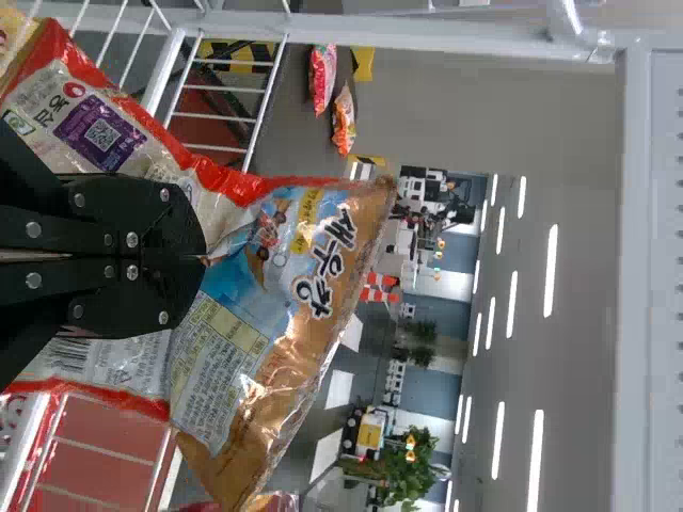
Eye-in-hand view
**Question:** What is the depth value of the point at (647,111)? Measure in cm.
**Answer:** 26.0 centimetres

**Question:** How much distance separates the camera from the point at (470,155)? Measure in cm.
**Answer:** 206.9 centimetres

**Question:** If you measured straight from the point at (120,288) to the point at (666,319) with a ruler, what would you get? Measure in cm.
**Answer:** 26.0 centimetres

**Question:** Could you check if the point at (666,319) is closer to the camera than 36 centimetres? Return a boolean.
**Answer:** True

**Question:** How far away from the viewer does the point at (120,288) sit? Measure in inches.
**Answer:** 4.9 inches

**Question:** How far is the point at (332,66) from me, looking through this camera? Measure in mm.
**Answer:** 1180 millimetres

